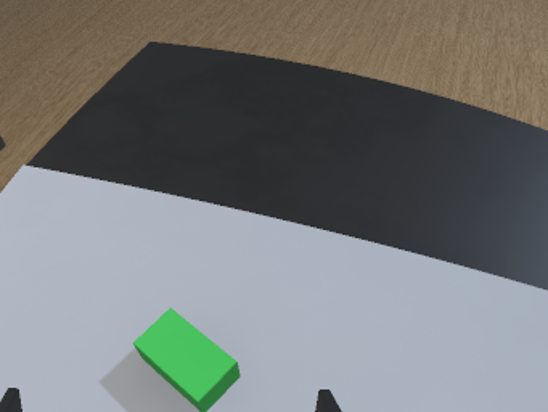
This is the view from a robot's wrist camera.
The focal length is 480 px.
Query: Depth estimate for the spot at (x=39, y=306), please. Reply in plain English.
Result: The depth of the spot at (x=39, y=306) is 8 inches.
Query: Please compare the spot at (x=177, y=7) and the block located at (x=187, y=359) and say which is nearer to the camera. Reply in plain English.
Result: The spot at (x=177, y=7) and the block located at (x=187, y=359) differ in depth, and the closer of them is the block located at (x=187, y=359).
Query: How far does the spot at (x=458, y=377) lie from the point of view of this shot? Reply in plain English.
Result: Measured from the camera, the spot at (x=458, y=377) is 7 inches away.
